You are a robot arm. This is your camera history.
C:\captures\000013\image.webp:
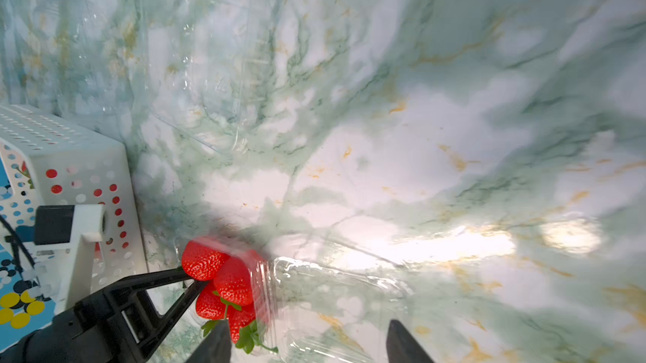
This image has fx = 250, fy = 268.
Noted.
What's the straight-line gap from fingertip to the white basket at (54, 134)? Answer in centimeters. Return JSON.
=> {"value_cm": 32.3}
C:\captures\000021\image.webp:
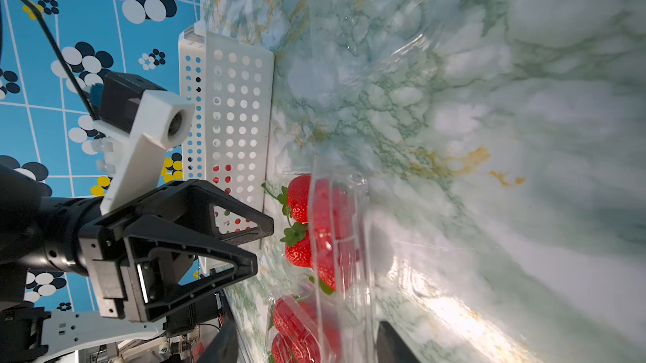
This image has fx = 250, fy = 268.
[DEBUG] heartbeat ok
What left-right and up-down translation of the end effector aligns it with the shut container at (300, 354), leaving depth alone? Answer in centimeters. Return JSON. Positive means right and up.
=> {"right_cm": 0.0, "up_cm": -13.3}
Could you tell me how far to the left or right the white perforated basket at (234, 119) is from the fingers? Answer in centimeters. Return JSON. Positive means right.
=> {"right_cm": -7.7}
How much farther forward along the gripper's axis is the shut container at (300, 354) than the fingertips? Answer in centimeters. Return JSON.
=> {"value_cm": 7.8}
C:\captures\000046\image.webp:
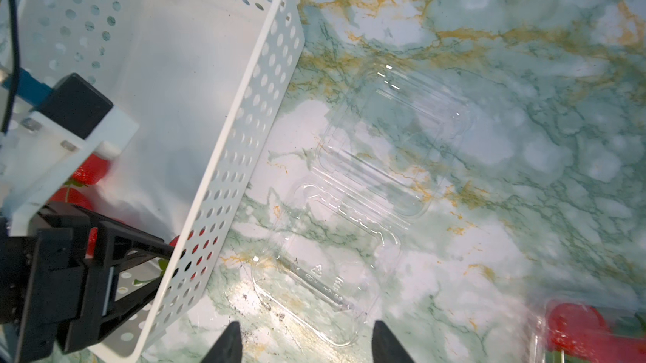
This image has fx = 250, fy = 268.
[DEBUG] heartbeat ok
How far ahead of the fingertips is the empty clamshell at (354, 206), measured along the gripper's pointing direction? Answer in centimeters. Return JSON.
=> {"value_cm": 14.1}
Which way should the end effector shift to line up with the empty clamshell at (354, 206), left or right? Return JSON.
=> {"value": "right"}
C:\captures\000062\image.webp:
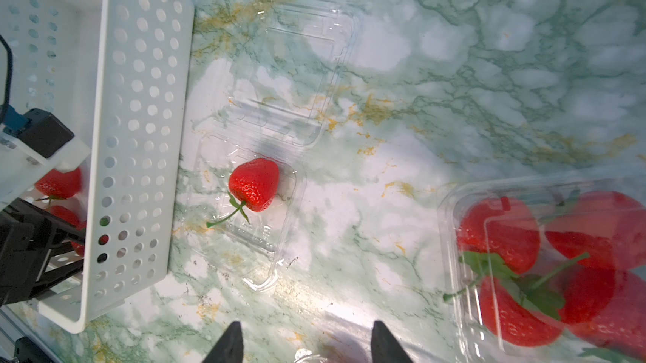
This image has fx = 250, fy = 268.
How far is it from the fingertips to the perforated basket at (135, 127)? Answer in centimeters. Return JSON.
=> {"value_cm": 20.7}
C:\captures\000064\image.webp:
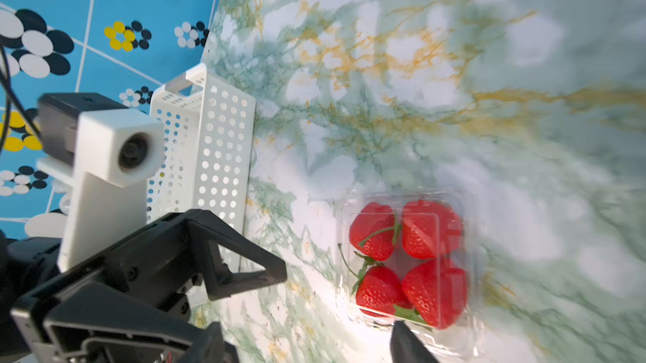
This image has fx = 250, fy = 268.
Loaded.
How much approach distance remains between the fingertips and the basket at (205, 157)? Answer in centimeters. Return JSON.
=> {"value_cm": 24.0}
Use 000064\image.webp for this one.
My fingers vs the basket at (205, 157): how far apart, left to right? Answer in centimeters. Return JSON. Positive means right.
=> {"right_cm": -12.1}
